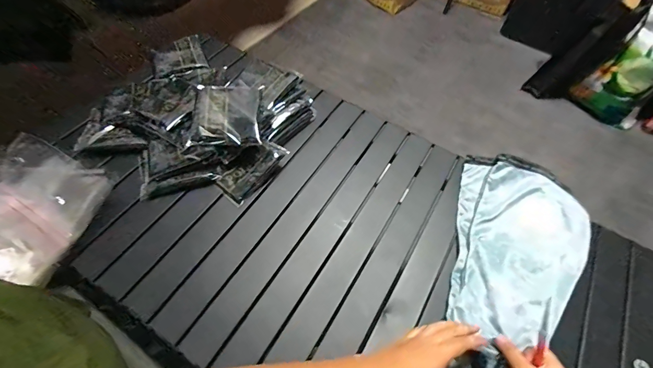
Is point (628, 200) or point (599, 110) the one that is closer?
point (628, 200)

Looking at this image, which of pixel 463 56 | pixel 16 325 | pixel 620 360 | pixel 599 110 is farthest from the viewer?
pixel 463 56

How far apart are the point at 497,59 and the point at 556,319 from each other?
59.01 inches

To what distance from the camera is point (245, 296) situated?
1.718ft

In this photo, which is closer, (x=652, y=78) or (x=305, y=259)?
(x=305, y=259)

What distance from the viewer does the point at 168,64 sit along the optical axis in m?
0.78

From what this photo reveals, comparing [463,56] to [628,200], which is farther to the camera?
[463,56]

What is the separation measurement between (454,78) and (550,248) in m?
1.17

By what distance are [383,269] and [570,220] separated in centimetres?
36.5

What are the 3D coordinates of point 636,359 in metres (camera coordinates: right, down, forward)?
(0.483, 0.274, 0.511)

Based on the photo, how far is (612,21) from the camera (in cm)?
124.6

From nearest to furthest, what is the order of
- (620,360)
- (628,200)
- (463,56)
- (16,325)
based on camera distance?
1. (16,325)
2. (620,360)
3. (628,200)
4. (463,56)

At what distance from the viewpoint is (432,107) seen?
142.9 centimetres

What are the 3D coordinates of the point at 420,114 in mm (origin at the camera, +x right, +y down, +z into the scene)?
(401, -296, 1401)

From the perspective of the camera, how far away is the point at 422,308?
0.53m

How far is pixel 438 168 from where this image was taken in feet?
2.28

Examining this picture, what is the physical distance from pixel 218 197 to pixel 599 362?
68.7 cm

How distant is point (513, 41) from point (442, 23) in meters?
0.39

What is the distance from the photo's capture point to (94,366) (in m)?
0.41

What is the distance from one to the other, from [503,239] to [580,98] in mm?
1230

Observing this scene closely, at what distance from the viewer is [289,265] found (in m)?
0.55

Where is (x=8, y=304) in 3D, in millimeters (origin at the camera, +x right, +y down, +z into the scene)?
(-387, 146, 398)

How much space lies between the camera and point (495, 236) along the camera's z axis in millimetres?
595
